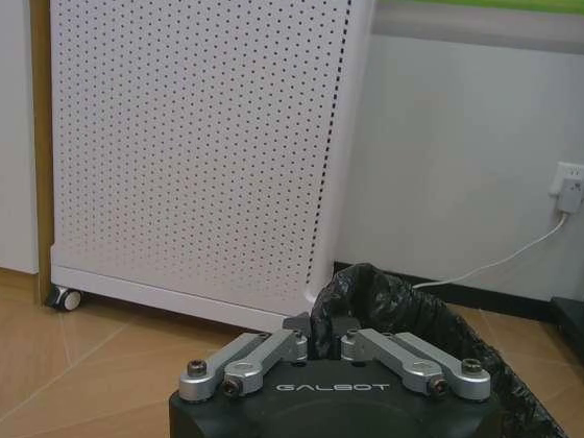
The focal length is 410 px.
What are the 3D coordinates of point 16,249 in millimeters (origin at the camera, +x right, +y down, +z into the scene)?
(-560, 63, 835)

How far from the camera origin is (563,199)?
1.026 meters

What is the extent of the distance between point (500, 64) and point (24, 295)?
1234 mm

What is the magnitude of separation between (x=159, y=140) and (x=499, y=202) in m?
0.868

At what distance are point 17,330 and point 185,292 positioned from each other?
0.323 metres

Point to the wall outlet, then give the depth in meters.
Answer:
[574,169], 1.025 meters

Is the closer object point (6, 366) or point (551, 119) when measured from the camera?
point (6, 366)

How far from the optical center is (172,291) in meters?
0.798

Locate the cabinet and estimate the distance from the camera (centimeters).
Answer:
(193, 132), 72.0 centimeters

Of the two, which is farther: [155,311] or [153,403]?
[155,311]

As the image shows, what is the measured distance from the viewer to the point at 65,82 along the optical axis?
0.753 m

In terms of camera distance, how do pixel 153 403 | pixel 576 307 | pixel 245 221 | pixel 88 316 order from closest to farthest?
pixel 153 403, pixel 245 221, pixel 88 316, pixel 576 307

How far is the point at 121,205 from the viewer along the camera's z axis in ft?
2.566

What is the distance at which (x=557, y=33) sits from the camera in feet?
3.221

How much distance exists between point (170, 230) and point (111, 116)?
0.231m

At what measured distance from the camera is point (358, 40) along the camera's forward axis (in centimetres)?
64.6

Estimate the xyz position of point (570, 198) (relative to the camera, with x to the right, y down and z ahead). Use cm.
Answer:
(70.2, -5.1, 101.6)

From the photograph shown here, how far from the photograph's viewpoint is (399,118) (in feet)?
3.608

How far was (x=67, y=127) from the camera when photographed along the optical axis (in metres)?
0.772
